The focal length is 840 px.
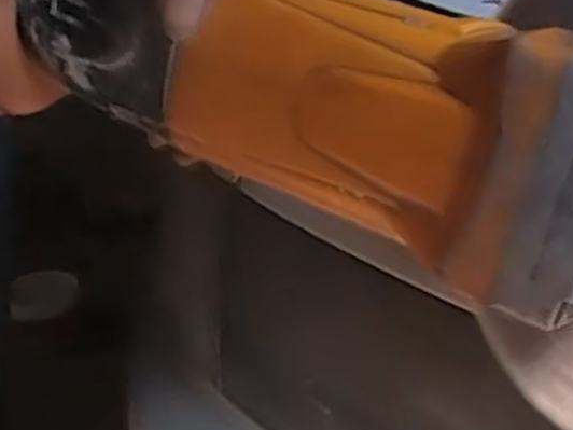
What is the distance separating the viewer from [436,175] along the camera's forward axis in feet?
0.813

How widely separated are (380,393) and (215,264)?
135 mm

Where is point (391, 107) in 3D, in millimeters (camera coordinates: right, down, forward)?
(33, -33, 254)

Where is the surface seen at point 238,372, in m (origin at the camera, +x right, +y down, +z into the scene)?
(-0.024, 0.088, 0.508)

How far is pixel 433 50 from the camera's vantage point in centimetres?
25.2

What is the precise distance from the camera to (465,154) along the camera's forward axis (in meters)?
0.241

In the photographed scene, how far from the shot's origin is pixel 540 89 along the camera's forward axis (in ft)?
0.747

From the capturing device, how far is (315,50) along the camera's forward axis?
10.44 inches

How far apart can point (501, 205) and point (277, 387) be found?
27.9 cm

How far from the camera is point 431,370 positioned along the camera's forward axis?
0.420m

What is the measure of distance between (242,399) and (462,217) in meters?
0.294

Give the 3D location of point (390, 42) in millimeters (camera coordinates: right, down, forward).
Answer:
(33, -54, 258)

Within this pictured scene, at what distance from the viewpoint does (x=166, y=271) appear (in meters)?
0.587

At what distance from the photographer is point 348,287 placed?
0.450m

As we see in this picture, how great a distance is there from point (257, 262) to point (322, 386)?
0.078m

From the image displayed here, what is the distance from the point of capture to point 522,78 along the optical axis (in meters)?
0.229
